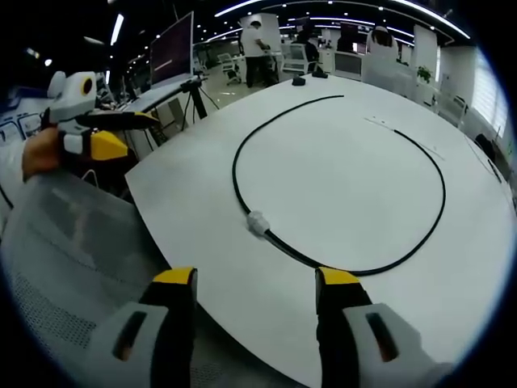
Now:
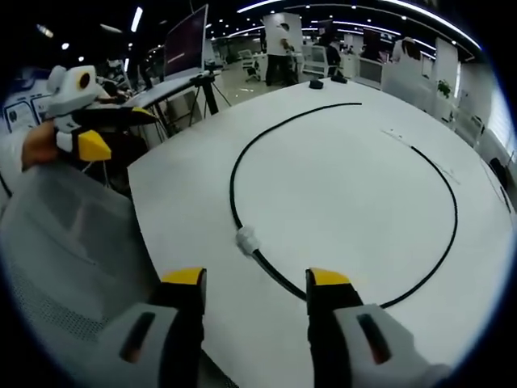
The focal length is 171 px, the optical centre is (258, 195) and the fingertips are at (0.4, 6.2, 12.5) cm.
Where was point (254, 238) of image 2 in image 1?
[263, 219]
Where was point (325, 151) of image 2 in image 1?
[315, 141]
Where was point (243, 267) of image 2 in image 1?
[255, 247]
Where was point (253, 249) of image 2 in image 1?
[264, 230]
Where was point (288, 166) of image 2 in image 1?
[284, 157]
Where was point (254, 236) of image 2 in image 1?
[264, 218]
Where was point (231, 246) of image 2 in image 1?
[242, 230]
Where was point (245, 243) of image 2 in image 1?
[256, 225]
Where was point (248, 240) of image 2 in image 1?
[258, 222]
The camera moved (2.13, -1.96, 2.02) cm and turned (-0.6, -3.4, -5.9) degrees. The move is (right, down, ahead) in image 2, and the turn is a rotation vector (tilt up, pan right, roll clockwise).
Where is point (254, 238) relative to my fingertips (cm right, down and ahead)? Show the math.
Match in image 1: (263, 219)
Lens distortion: small
With the camera's turn undone = (263, 219) rotated by (0.6, 3.4, 5.9) degrees = (271, 218)
Parallax in y = 218 - 238 = -20 px
Pixels from centre = 218 - 195 = 23 px
Depth = (focal length * move down - pixels from centre * move ahead) / parallax = (171 * (-1.96) - 23 * 2.02) / (-20) = (-335.16 - 46.46) / (-20) = -381.62 / (-20) = 19.1 cm
Right of the camera = (x - centre x) * depth / focal length = (254 - 258) * 19.1 / 171 = -0.4 cm
Down from the camera = (y - centre y) * depth / focal length = (238 - 195) * 19.1 / 171 = 4.8 cm
From the fingertips = (right, down, depth) - fingertips = (-0.4, 4.8, 19.1) - (0.4, 6.2, 12.5) = (-0.8, -1.4, 6.6) cm
If I closed now, would that point be between the fingertips? no
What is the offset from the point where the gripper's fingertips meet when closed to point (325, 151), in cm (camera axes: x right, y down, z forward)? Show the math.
Match in image 1: (315, 141)
Lens distortion: small
With the camera's turn undone = (315, 141) rotated by (0.6, 3.4, 5.9) degrees = (332, 145)
Parallax in x = 332 - 325 = 7 px, too small to triangulate
Depth: about 30.9 cm
Right of the camera: about 13.2 cm
Down from the camera: about -8.6 cm
From the fingertips = (right, down, depth) - fingertips = (13.2, -8.6, 30.9) - (0.4, 6.2, 12.5) = (12.8, -14.8, 18.4) cm
If I closed now, would that point be between the fingertips? no
